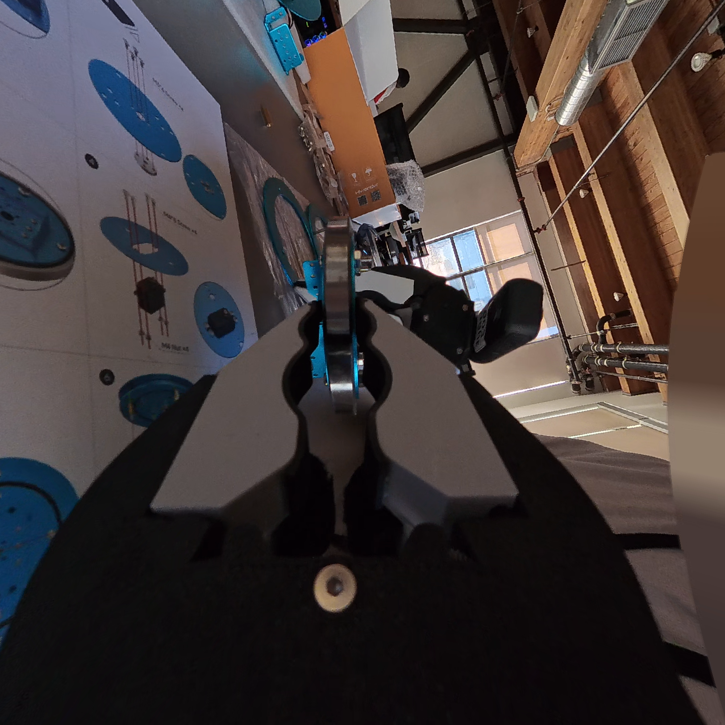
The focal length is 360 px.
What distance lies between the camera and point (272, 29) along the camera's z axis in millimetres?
393

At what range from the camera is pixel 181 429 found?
3.06 inches

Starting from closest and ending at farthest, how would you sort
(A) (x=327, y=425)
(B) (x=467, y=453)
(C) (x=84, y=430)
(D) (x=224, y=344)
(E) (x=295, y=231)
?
(B) (x=467, y=453), (C) (x=84, y=430), (D) (x=224, y=344), (A) (x=327, y=425), (E) (x=295, y=231)

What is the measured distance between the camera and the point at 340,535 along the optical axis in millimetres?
261

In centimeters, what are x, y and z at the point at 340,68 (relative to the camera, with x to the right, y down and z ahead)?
(-3.8, -48.7, 56.1)

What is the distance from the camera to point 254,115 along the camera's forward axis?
11.74 inches

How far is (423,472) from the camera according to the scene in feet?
0.24

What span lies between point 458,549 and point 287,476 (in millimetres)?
33

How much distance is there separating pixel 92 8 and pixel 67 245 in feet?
0.39

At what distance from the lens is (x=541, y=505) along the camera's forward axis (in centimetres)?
6.8

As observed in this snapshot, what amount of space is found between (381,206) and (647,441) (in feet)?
14.35

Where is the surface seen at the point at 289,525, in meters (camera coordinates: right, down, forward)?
(-0.040, 0.085, 0.195)

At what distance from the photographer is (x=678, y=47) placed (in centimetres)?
309.2

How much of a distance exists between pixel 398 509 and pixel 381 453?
11mm

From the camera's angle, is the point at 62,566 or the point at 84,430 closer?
the point at 62,566

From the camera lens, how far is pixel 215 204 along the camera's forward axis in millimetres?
198

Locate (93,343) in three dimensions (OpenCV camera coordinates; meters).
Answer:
(-0.085, -0.006, 0.108)

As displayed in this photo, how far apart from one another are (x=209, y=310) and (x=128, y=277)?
1.80 inches

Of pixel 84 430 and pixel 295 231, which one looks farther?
pixel 295 231

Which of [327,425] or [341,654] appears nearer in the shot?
[341,654]

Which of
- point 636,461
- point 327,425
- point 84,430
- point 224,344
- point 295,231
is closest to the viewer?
point 84,430

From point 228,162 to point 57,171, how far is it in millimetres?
142

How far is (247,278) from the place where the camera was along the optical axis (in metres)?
0.21
